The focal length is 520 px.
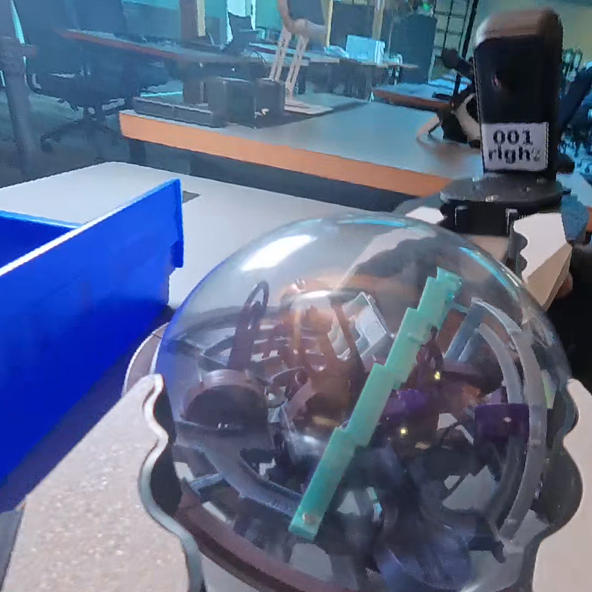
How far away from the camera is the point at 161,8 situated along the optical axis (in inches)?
224.72

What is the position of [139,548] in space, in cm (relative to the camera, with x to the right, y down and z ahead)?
(-2.4, 3.8, 7.6)

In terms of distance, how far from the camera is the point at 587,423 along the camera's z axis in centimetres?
9.9

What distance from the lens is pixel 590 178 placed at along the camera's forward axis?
139.8cm

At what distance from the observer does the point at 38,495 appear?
9.0 cm

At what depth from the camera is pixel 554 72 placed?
0.29 metres

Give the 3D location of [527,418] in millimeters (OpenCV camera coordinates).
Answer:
(65, 34, 134)

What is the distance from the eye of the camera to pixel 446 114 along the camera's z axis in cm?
117.1

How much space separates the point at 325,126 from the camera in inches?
44.80

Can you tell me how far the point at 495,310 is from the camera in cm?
15.4

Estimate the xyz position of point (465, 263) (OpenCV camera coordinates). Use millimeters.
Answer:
(54, -9, 166)

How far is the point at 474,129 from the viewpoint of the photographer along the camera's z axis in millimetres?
1170
